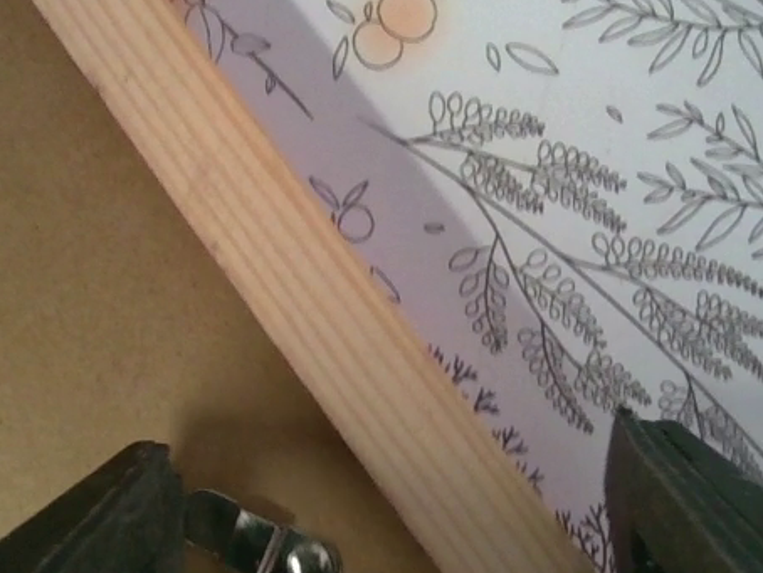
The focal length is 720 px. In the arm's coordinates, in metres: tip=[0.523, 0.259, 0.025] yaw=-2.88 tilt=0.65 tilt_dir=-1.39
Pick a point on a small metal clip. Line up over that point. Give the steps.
Small metal clip: pixel (266, 550)
Going straight down, the gripper lands at: (390, 481)
Error right in the image ≈ -0.017 m
Error up in the image ≈ -0.011 m
Image right, in the arm's axes = (cos(yaw), sin(yaw)) = (cos(-2.88), sin(-2.88)) = (-0.966, -0.259)
Image up, in the arm's axes = (-sin(yaw), cos(yaw)) = (0.259, -0.966)
Move = error right × image right + error up × image up = -0.017 × (-0.966, -0.259) + (-0.011) × (0.259, -0.966) = (0.014, 0.015) m
Goal = tip + move = (0.523, 0.259) + (0.014, 0.015) = (0.537, 0.274) m
Length of the move = √(0.014² + 0.015²) = 0.021 m
Lined up before the move (within 0.02 m)? 0.021 ≥ 0.02, so no
